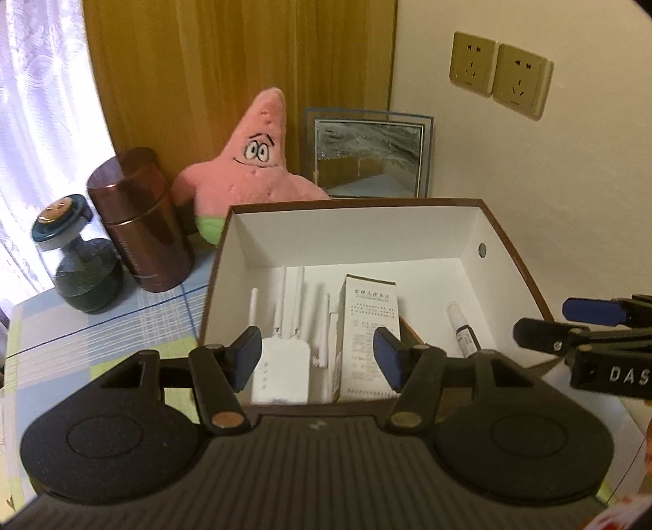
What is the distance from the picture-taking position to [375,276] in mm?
432

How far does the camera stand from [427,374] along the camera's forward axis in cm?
8.3

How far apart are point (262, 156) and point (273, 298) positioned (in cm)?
19.9

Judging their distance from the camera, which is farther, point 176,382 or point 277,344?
point 277,344

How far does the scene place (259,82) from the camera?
0.40 metres

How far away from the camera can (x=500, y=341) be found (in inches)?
13.21

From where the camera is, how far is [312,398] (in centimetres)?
30.2

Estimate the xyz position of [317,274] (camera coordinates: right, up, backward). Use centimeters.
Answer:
(-0.1, -2.0, -43.6)

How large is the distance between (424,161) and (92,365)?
61.0cm

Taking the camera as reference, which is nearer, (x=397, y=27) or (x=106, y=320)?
(x=106, y=320)

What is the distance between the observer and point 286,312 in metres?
0.39

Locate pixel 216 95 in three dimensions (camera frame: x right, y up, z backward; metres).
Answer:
(-0.149, 0.241, -0.381)

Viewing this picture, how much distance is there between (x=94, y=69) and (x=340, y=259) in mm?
450

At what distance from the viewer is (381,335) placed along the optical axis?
131 mm

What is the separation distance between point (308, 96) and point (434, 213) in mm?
279

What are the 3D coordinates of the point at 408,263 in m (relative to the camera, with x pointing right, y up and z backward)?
(0.138, -0.006, -0.448)

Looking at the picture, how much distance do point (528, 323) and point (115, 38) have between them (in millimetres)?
517

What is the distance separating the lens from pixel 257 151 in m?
0.41

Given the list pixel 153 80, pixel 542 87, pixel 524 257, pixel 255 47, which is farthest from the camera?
pixel 524 257

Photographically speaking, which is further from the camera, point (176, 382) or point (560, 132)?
point (560, 132)

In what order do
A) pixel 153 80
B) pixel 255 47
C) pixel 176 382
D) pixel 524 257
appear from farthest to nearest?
pixel 524 257 → pixel 255 47 → pixel 153 80 → pixel 176 382

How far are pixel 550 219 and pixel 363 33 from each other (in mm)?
424

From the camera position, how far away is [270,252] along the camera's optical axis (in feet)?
1.38
